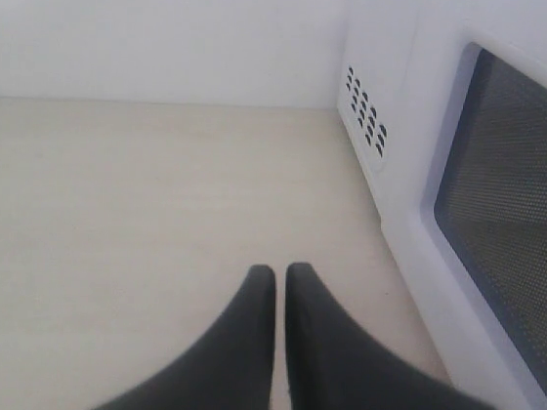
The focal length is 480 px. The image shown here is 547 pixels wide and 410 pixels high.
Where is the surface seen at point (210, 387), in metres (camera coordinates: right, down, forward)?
(-0.008, 0.024, 0.064)

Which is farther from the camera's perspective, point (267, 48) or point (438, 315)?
point (267, 48)

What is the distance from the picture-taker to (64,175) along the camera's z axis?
1.524ft

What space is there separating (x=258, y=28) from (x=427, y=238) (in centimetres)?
35.1

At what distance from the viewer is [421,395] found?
6.2 cm

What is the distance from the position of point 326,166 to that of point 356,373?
459 millimetres

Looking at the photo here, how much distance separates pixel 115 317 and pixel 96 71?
1.230ft

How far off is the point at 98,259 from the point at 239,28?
331 mm

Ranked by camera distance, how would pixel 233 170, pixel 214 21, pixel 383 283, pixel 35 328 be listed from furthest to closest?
pixel 214 21, pixel 233 170, pixel 383 283, pixel 35 328

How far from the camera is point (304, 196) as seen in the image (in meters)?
0.47

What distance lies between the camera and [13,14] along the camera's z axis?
546mm

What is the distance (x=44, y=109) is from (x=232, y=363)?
23.36 inches

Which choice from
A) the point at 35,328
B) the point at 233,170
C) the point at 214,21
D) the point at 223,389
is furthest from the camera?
the point at 214,21

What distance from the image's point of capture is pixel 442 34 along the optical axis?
1.003ft

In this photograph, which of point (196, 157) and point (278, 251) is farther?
point (196, 157)

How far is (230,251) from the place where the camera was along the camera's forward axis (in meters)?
0.39

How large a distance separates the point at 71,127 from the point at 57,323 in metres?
0.30

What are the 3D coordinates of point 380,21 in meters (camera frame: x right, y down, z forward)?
(0.099, -0.170, 0.440)

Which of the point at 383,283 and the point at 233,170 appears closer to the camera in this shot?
the point at 383,283

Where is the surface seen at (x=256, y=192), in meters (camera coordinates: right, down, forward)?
(-0.017, -0.012, 0.464)

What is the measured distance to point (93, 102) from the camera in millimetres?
611

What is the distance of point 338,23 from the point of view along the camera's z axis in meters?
0.57

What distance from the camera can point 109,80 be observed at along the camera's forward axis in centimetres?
59.9
